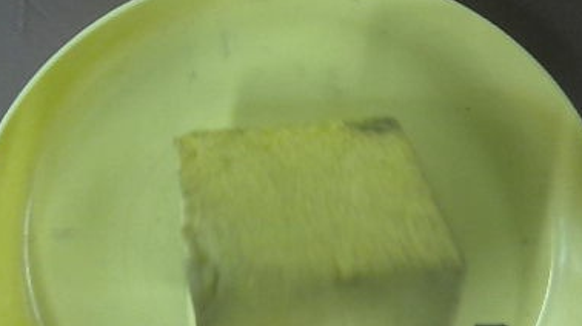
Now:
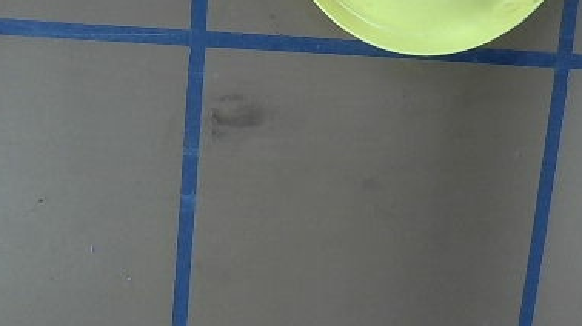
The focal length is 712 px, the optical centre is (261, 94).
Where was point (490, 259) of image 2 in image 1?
out of view
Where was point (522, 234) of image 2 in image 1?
out of view
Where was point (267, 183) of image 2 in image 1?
out of view
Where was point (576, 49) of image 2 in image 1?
out of view
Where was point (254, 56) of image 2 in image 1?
out of view
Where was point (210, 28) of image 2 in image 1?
out of view
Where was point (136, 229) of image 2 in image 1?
out of view
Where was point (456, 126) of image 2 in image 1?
out of view
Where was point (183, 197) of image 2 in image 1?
out of view
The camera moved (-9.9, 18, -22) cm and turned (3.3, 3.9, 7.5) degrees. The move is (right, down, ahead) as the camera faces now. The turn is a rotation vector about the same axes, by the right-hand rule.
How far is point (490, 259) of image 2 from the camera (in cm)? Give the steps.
Same point in image 1: out of view, so can't triangulate
Estimated depth: about 48.3 cm
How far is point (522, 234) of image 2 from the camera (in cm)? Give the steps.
Same point in image 1: out of view, so can't triangulate
Estimated depth: about 48.2 cm
